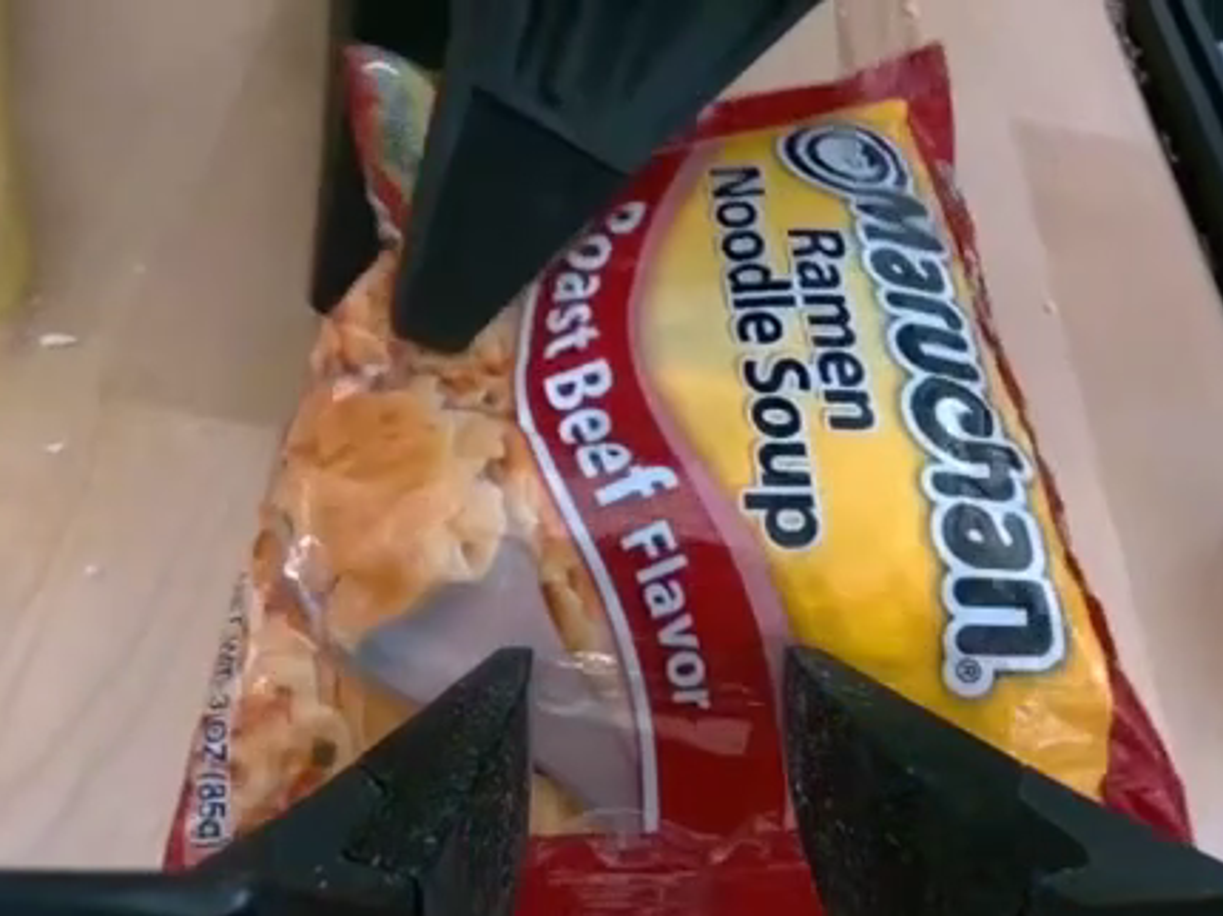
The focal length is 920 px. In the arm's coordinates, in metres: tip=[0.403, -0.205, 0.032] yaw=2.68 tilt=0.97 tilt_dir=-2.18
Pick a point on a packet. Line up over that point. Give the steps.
Packet: pixel (792, 541)
Spot straight below the gripper: (635, 710)
Error right in the picture ≈ 0.017 m
Error up in the picture ≈ 0.019 m
Picture right, in the arm's axes = (cos(yaw), sin(yaw)) = (cos(2.68), sin(2.68)) = (-0.895, 0.445)
Picture up, in the arm's axes = (-sin(yaw), cos(yaw)) = (-0.445, -0.895)
Move = error right · picture right + error up · picture up = 0.017 · (-0.895, 0.445) + 0.019 · (-0.445, -0.895) = (-0.024, -0.009) m
Target = tip + move = (0.403, -0.205) + (-0.024, -0.009) = (0.379, -0.214) m
Length of the move = √((-0.024)² + (-0.009)²) = 0.026 m
Lined up already (within 0.02 m)? 0.026 ≥ 0.02, so no
